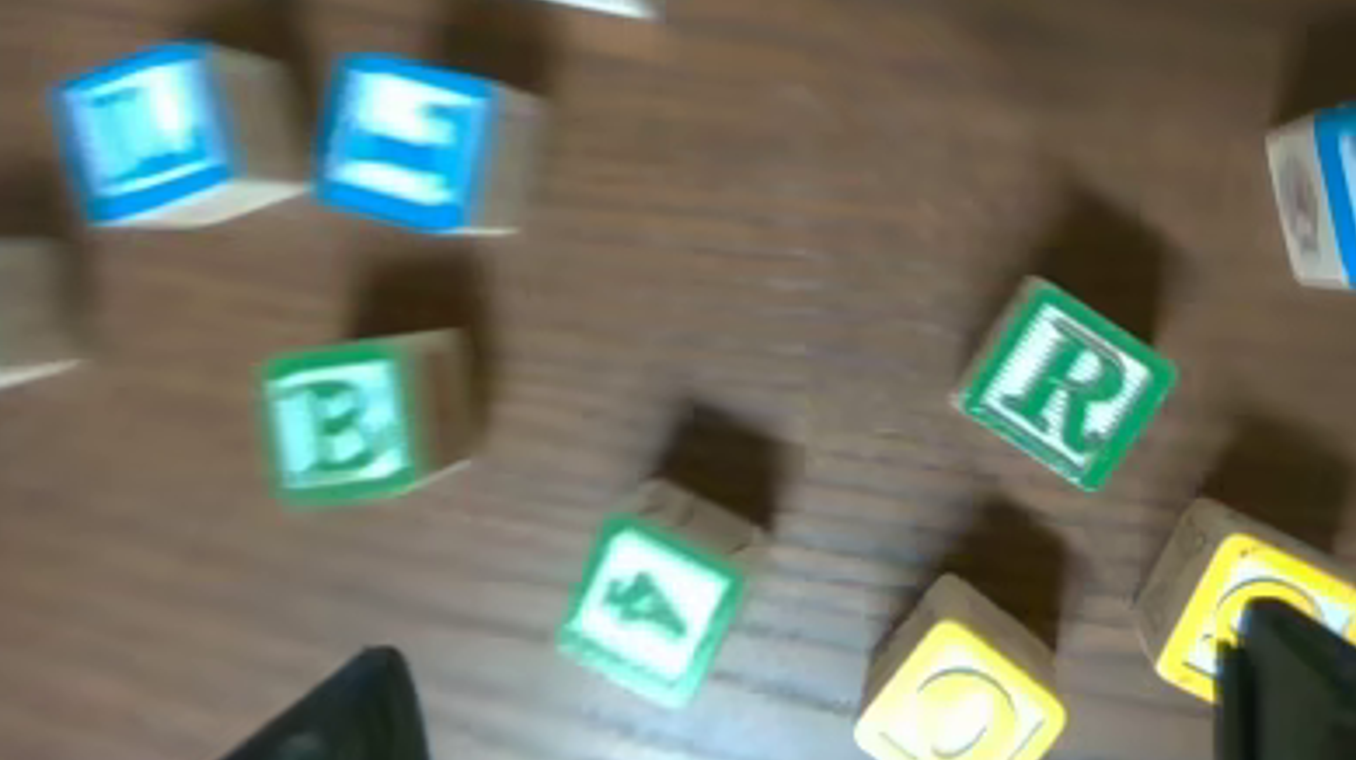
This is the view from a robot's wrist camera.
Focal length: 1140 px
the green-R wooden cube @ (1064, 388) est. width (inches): 1.2
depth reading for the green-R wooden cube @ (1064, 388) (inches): 8.0
